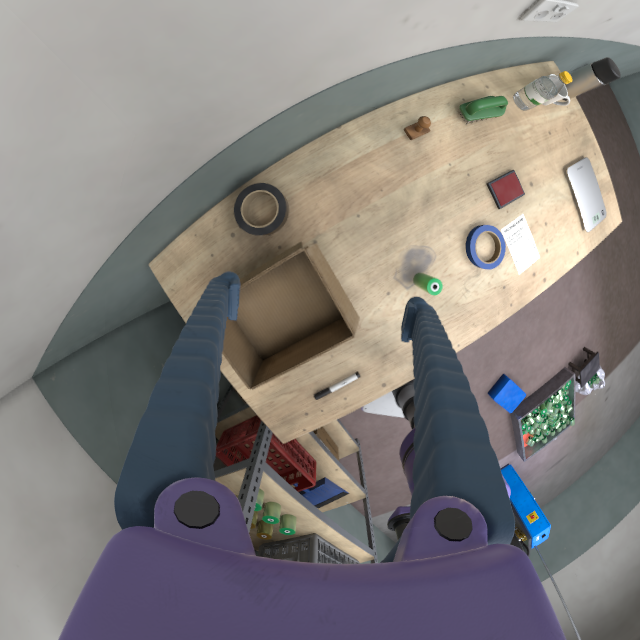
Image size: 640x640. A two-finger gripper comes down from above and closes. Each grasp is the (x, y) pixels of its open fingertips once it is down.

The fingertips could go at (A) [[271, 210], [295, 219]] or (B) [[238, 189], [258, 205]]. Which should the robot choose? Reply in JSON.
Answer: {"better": "A", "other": "blocked"}

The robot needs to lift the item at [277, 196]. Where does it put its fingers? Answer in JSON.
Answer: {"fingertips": [[228, 216], [258, 212]]}

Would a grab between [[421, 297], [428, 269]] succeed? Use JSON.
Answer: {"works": true}

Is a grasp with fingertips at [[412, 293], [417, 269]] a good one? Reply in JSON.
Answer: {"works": false, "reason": "slips"}

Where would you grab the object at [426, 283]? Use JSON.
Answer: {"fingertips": [[423, 296], [434, 272]]}

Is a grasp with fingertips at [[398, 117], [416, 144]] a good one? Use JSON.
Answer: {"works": false, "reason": "misses"}

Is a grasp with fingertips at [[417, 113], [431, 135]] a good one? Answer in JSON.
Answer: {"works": true}

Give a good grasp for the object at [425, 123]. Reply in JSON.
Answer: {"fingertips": [[410, 113], [430, 137]]}

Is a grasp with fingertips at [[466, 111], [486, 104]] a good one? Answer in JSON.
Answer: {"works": false, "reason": "finger_hits_object"}

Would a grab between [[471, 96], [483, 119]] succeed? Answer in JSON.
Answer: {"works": true}

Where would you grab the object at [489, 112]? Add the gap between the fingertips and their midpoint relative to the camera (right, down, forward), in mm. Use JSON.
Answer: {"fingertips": [[471, 95], [483, 120]], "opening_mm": 71, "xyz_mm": [378, -509, 440]}

